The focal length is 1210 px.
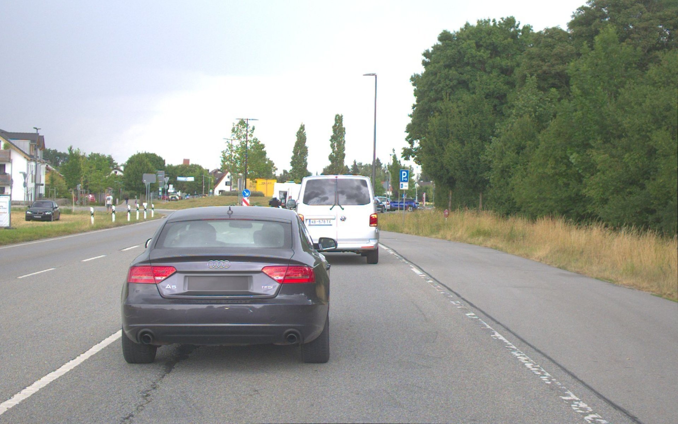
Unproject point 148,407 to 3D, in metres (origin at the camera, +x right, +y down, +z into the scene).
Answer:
(-1.37, 1.43, 8.77)

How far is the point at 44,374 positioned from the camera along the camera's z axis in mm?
10381

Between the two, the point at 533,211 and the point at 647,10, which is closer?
the point at 533,211

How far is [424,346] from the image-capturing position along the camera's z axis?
40.0ft

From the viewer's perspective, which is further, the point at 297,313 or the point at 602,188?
the point at 602,188

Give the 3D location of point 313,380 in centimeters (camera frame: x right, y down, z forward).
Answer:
(-19, 141, 998)

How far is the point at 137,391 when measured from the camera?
9425 millimetres

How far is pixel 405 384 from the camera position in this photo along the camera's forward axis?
9759mm

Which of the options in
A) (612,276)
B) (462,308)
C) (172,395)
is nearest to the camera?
(172,395)

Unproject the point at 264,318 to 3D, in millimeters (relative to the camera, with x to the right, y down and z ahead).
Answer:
(-576, 879, 9687)

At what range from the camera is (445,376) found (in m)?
10.3

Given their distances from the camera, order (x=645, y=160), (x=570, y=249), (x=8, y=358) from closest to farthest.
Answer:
1. (x=8, y=358)
2. (x=570, y=249)
3. (x=645, y=160)

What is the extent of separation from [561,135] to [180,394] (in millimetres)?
40965

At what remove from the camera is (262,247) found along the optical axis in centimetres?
1013

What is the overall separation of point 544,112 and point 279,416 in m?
50.0

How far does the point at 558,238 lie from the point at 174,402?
87.5 feet

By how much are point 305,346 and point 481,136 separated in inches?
2161

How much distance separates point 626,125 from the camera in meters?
42.2

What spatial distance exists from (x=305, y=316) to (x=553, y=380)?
214 cm

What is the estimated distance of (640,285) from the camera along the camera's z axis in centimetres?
2357

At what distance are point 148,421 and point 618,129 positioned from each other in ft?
120

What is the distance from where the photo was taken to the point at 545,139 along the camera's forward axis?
55.4 m
